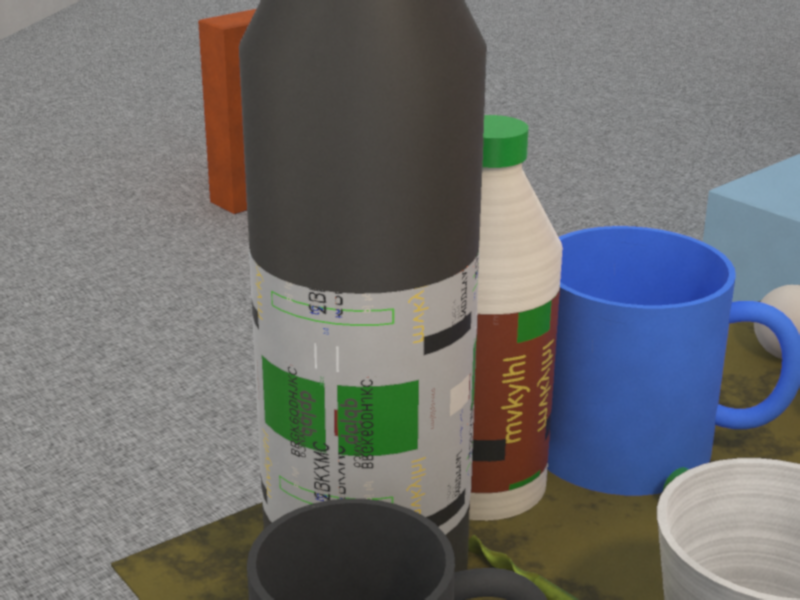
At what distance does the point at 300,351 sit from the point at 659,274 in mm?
249

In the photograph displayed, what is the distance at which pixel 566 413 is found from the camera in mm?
602

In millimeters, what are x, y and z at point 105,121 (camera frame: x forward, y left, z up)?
(3730, 862, 523)

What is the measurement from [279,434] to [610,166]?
3.021m

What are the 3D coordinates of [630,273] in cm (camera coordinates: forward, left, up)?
(65.2, -11.8, 1.4)

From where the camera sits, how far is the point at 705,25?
187.42 inches

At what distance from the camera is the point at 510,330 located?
545 millimetres

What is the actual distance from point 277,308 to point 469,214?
7.8 cm

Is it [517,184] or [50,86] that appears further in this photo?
[50,86]

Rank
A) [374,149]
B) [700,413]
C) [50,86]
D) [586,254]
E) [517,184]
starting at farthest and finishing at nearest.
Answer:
[50,86] > [586,254] > [700,413] > [517,184] > [374,149]

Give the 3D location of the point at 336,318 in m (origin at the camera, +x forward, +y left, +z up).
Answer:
(0.454, 0.023, -0.007)

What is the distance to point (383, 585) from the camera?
483 millimetres

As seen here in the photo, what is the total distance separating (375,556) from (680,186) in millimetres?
2936

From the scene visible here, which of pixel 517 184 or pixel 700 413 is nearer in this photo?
pixel 517 184

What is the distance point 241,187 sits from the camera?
10.136 feet

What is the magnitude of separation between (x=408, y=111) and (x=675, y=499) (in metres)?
0.179

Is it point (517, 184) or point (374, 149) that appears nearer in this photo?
point (374, 149)

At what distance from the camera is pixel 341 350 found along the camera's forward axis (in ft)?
1.508

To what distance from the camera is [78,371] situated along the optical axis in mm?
2420

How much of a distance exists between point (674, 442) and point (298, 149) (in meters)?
0.261

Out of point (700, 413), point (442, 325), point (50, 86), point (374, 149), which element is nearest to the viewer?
point (374, 149)

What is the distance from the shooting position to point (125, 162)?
342.7 centimetres

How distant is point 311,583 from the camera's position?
0.479 m
